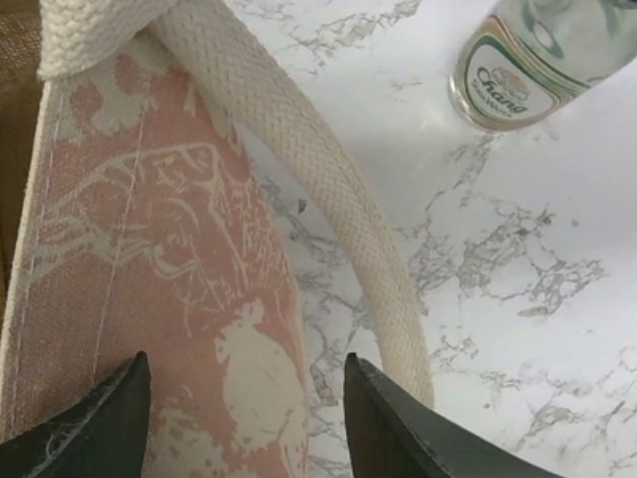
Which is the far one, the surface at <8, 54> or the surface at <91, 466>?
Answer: The surface at <8, 54>
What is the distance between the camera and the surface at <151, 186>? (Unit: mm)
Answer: 137 millimetres
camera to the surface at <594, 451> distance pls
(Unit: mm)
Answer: 373 millimetres
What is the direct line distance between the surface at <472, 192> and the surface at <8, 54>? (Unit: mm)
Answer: 265 millimetres
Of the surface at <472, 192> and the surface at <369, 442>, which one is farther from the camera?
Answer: The surface at <472, 192>
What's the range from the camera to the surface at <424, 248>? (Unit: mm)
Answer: 378 millimetres
